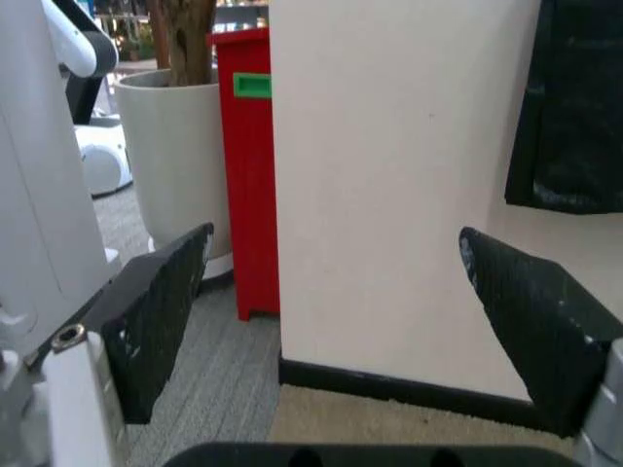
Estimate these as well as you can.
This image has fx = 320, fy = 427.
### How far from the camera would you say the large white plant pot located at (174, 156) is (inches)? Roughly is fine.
32

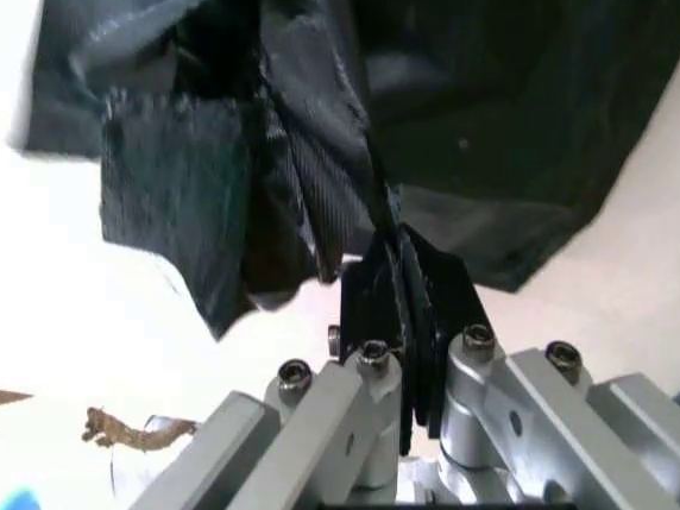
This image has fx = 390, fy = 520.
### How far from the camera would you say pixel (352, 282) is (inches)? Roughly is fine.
5

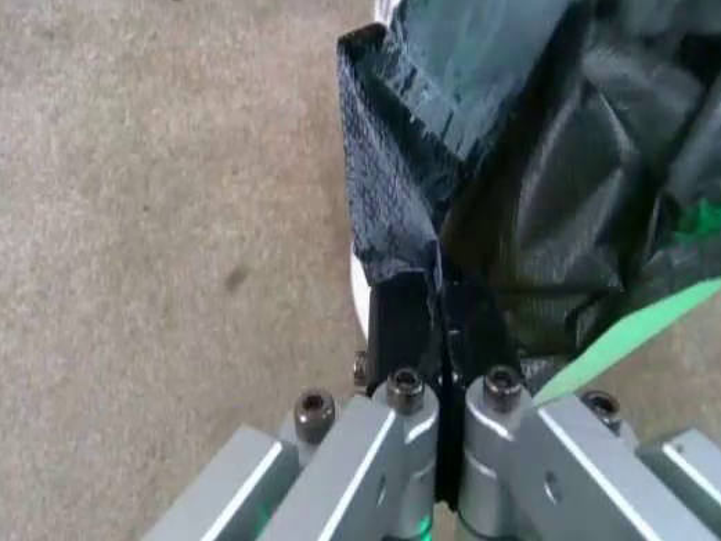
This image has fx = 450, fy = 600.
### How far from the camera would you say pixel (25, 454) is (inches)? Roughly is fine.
11

